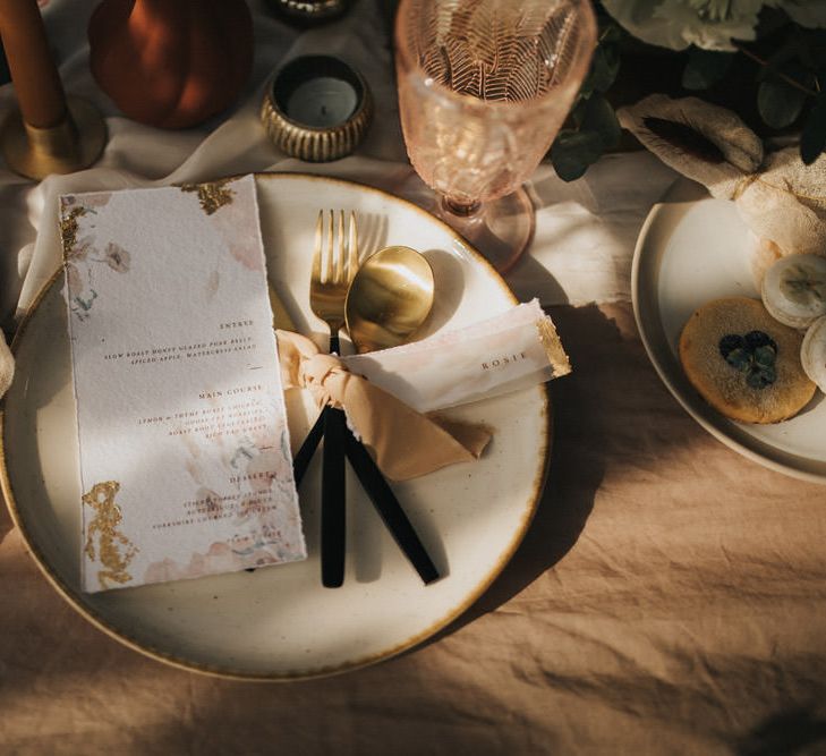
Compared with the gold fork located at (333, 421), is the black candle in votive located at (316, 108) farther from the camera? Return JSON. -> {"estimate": true}
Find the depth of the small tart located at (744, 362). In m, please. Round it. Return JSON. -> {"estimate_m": 0.68}
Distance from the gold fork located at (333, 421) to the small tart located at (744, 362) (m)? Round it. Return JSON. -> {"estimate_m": 0.22}
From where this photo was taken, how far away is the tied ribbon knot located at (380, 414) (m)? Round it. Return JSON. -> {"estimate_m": 0.64}
